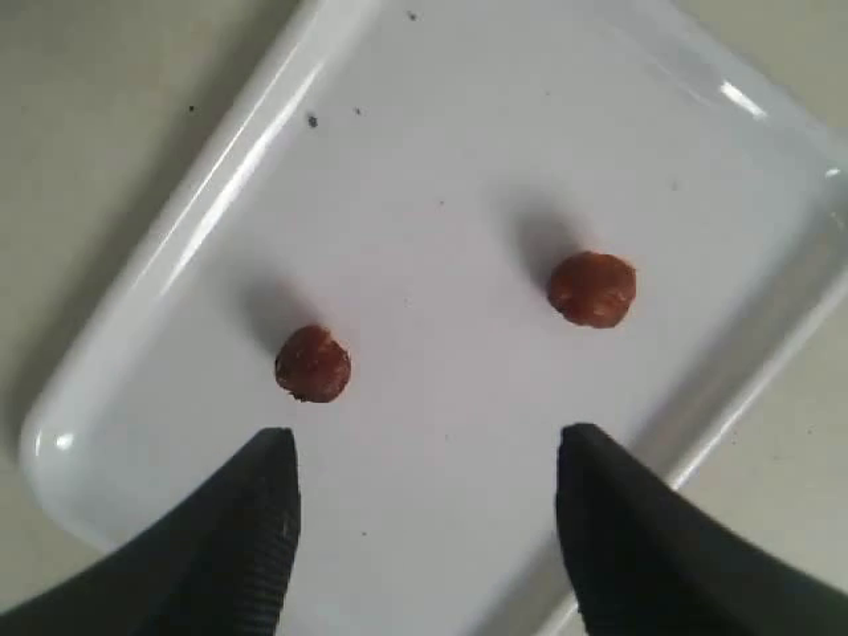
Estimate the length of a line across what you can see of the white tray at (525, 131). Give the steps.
Real size ≈ 20.1 cm
Opposite edges: (202, 155), (682, 477)
Size in the image = √((682 − 202)² + (477 − 155)²) = 578 px
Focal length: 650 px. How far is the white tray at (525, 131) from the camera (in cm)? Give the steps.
Distance from the camera = focal length × real size / size in the image = 650 × 20.1 / 578 = 22.6 cm
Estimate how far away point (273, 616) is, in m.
0.104
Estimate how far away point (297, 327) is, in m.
0.229
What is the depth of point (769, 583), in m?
0.069
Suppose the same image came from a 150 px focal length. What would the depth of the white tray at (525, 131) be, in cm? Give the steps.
Distance from the camera = focal length × real size / size in the image = 150 × 20.1 / 578 = 5.2 cm
